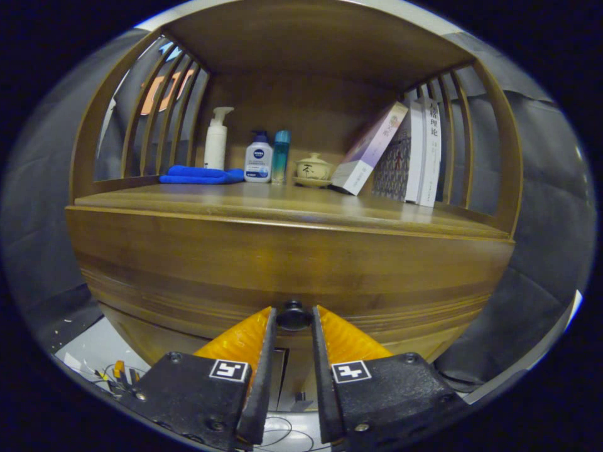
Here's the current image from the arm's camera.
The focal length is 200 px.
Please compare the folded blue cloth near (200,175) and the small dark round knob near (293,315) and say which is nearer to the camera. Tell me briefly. The small dark round knob is nearer.
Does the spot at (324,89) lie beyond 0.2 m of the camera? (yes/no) yes
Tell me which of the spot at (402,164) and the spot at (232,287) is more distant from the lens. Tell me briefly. The spot at (402,164), by depth.
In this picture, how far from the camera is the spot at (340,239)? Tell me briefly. 0.132 m or so.
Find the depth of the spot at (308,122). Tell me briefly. Somewhere near 0.431 m.
